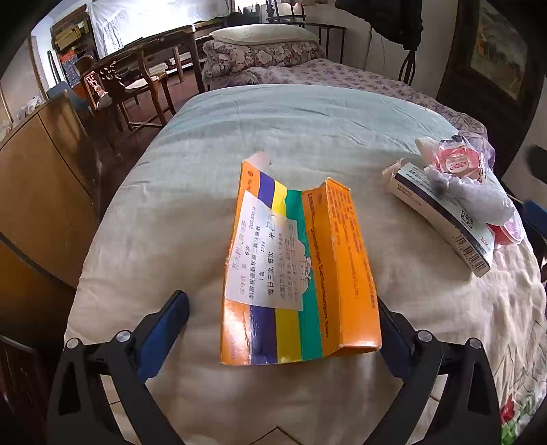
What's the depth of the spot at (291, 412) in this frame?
The estimated depth of the spot at (291, 412) from the camera is 2.8 in.
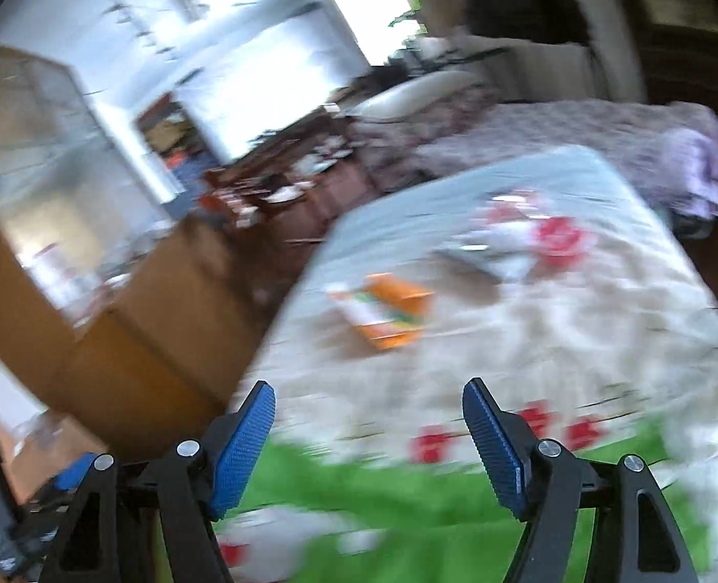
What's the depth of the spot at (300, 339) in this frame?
The estimated depth of the spot at (300, 339) from the camera is 15.2 in.
